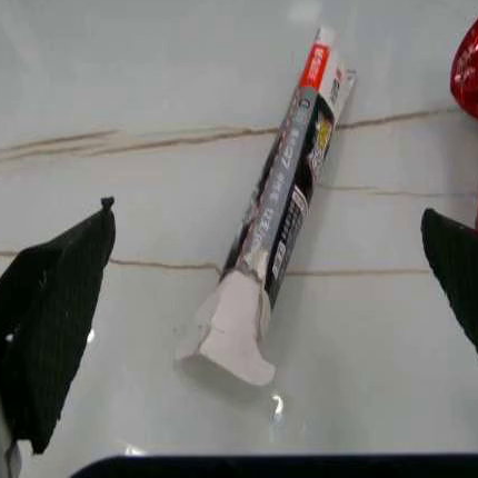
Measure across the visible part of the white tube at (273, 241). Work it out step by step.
Actual span ≈ 18.7 cm
Opposite edges: (224, 371), (341, 61)
Span in pixels = √((341 - 224)² + (371 - 61)²) = 331 px
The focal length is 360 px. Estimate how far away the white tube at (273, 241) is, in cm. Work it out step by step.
Depth = focal length · actual span / span in pixels = 360 · 18.7 / 331 = 20.3 cm
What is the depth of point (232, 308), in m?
0.172
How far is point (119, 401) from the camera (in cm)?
17.8
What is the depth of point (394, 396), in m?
0.159
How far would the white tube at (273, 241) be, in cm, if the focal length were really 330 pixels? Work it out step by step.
Depth = focal length · actual span / span in pixels = 330 · 18.7 / 331 = 18.6 cm
